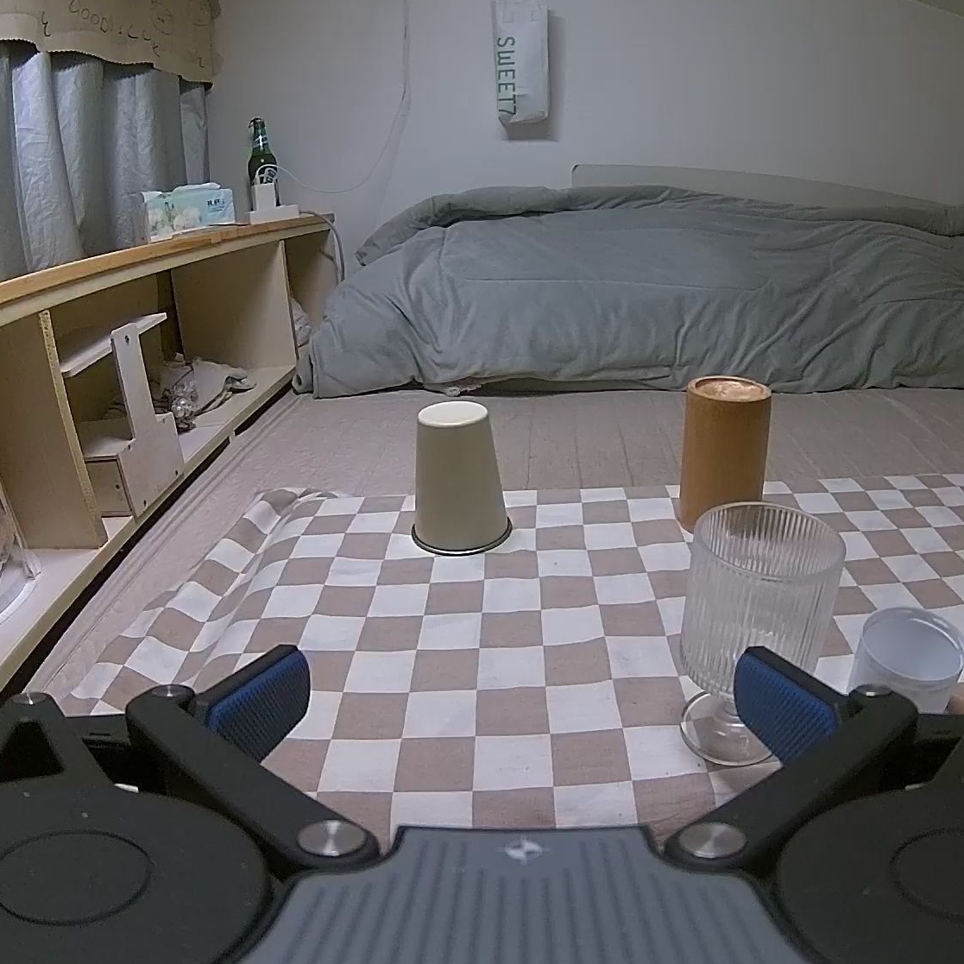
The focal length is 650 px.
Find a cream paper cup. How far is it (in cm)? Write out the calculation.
Position in the image: (459, 478)
Edge pixels: (462, 400), (462, 554)
Size in the image = 554 - 400 = 154 px
Real size ≈ 12.2 cm
Depth = focal length × real size / size in the image = 650 × 12.2 / 154 = 51.5 cm
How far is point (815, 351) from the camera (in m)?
1.110
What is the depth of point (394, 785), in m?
0.304
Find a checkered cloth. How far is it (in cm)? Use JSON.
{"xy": [437, 649], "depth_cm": 40.4}
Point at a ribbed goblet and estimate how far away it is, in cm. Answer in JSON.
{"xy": [754, 614], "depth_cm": 25.8}
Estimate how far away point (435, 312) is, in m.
1.081
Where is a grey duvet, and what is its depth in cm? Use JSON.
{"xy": [696, 286], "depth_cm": 112.2}
